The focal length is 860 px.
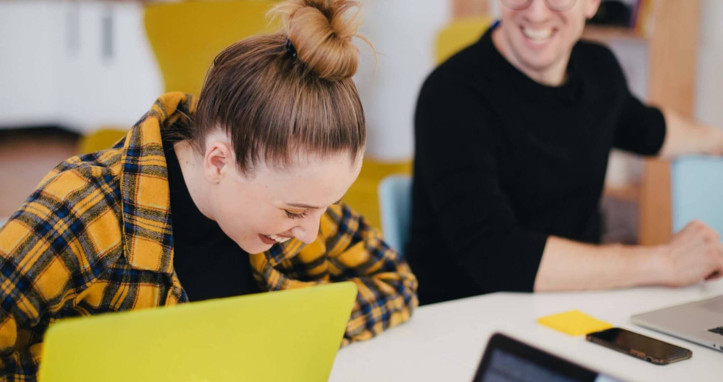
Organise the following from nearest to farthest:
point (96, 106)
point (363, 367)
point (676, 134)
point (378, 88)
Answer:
point (363, 367), point (676, 134), point (378, 88), point (96, 106)

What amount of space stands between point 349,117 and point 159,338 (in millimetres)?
415

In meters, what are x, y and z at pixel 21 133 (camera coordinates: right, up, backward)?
(-2.52, 0.42, -6.33)

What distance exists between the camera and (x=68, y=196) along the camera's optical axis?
3.32 ft

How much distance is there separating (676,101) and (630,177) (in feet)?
1.60

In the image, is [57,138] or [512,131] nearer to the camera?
[512,131]

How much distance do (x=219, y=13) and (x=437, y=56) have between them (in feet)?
2.91

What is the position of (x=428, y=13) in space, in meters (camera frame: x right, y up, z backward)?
(0.33, 0.87, -4.24)

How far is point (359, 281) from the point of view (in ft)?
4.36

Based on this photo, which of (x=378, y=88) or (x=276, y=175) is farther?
(x=378, y=88)

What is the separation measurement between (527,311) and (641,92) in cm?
244

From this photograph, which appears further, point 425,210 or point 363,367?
point 425,210

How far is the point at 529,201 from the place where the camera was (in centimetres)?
173

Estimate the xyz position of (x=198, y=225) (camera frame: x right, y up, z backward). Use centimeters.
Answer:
(-22, -5, -116)

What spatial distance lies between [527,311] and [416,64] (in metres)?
3.07

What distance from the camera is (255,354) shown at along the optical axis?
2.63ft

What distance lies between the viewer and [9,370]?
0.97 metres

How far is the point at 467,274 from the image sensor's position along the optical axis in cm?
169

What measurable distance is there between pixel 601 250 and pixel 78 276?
88 centimetres

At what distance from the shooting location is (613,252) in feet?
4.89

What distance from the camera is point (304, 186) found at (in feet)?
3.38

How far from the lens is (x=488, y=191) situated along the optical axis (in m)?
1.52

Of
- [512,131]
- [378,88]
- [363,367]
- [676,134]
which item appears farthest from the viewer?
[378,88]
